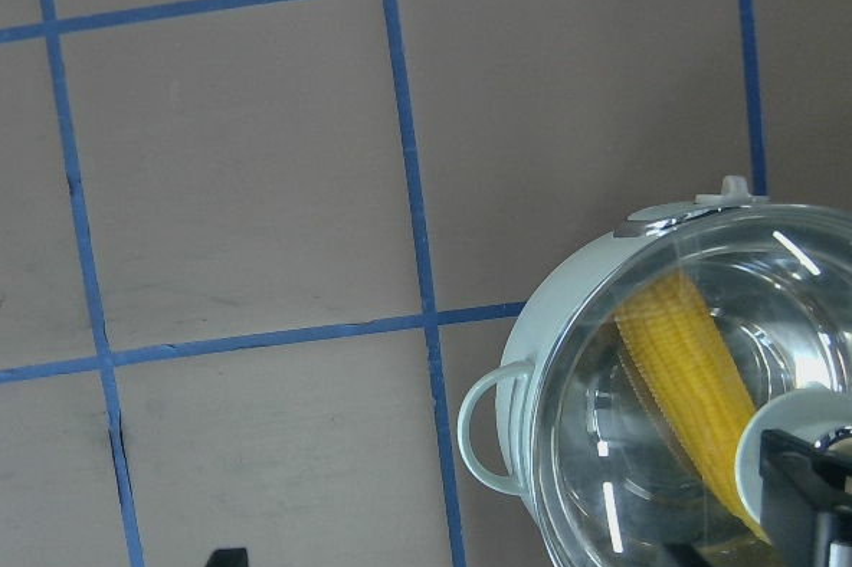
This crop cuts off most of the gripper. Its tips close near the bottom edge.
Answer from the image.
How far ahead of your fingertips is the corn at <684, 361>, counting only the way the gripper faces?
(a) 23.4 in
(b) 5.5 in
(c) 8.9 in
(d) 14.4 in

c

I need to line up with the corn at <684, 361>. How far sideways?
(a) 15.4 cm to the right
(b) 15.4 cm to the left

a

